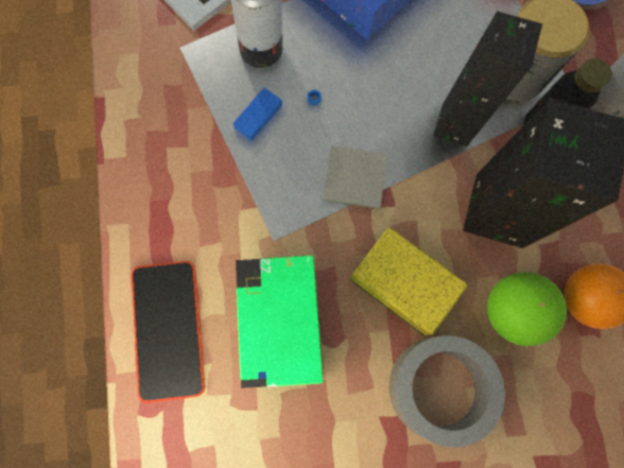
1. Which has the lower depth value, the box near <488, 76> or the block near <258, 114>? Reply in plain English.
Pretty sure it's the box.
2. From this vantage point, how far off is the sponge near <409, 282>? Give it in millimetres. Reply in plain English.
Depth: 632 millimetres.
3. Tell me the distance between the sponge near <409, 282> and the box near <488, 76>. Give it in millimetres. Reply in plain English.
Roughly 220 millimetres.
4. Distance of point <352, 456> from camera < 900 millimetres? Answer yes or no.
Yes
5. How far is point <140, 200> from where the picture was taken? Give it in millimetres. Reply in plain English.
Roughly 676 millimetres.
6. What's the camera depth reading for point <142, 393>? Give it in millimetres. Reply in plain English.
622 millimetres or so.
